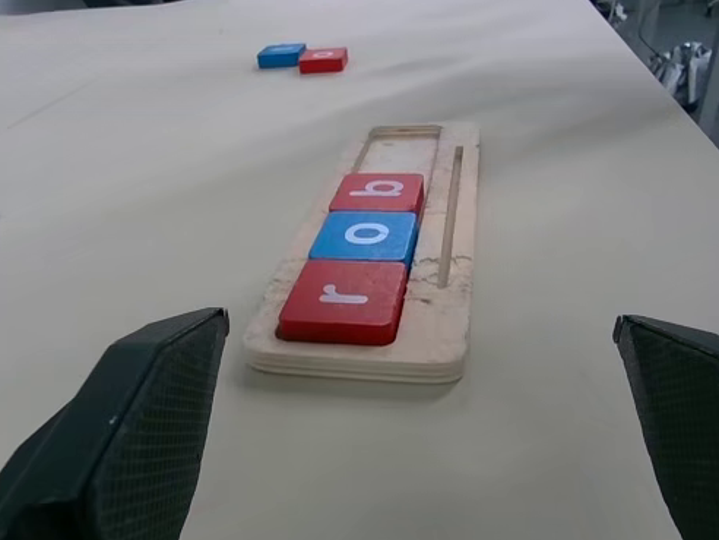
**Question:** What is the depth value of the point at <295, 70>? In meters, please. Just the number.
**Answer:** 0.393

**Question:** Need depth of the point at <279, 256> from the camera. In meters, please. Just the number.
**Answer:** 0.200

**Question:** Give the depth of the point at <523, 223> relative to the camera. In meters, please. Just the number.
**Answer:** 0.201

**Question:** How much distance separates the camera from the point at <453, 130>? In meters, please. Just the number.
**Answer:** 0.259

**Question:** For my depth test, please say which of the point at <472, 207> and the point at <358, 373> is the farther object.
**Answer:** point at <472, 207>

